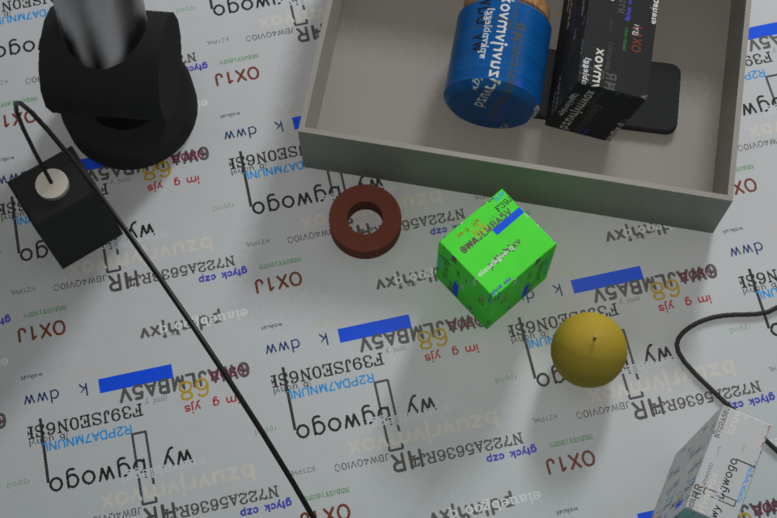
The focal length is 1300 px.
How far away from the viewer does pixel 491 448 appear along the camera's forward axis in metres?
1.118

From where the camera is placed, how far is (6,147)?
4.001 feet

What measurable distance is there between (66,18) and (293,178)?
0.847 ft

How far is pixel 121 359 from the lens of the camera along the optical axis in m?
1.147

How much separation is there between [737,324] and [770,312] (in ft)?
0.100

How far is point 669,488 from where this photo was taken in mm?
1057

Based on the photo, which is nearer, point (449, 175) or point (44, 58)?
point (44, 58)

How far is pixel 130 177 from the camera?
1208 mm

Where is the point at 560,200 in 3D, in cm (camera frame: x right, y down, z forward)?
(15.5, -5.3, 117.9)

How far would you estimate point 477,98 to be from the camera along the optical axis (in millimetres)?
1164

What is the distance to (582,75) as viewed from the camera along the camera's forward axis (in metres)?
1.125

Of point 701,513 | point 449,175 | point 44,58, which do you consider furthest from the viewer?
point 449,175

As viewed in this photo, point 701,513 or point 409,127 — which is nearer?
point 701,513

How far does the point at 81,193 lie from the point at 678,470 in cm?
54.2

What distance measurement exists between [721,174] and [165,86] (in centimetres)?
49.7

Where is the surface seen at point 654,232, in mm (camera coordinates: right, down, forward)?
(242, -24, 1188)

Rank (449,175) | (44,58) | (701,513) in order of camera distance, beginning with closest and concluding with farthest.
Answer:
(701,513) < (44,58) < (449,175)

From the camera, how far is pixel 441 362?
1.145 meters

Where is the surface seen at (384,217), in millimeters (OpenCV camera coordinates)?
(-4, -37, 1173)

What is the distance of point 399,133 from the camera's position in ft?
4.003

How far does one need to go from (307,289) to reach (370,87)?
20.9cm

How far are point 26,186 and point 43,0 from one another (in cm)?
26.6

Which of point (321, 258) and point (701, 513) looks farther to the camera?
point (321, 258)
